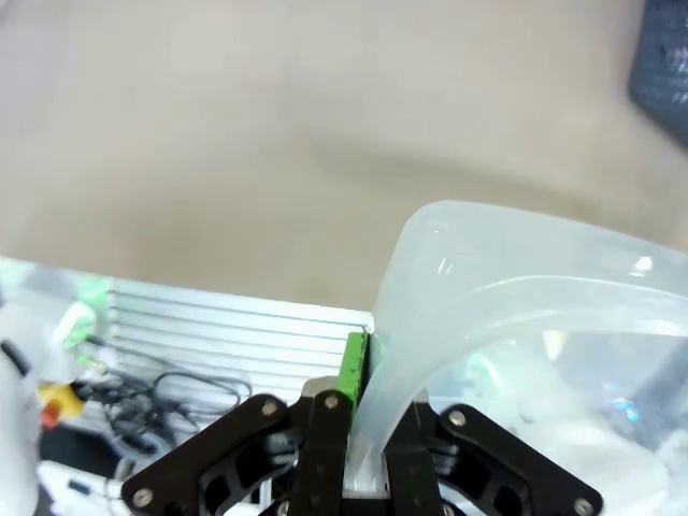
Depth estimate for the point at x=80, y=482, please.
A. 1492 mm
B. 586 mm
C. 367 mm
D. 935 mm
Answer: B.
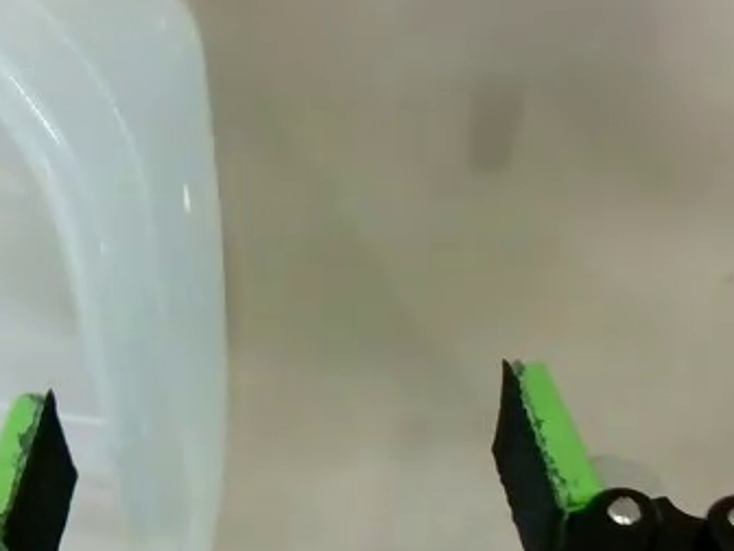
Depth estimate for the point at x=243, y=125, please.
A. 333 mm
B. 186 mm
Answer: B.
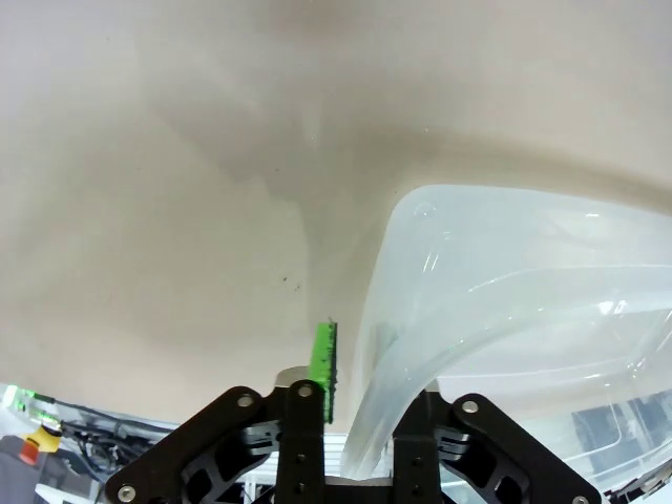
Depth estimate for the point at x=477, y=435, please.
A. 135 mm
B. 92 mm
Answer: B.
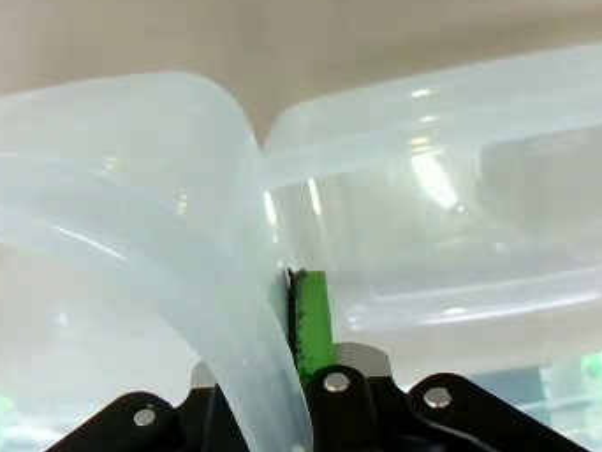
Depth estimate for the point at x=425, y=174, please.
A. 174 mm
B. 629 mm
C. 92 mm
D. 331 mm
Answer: D.
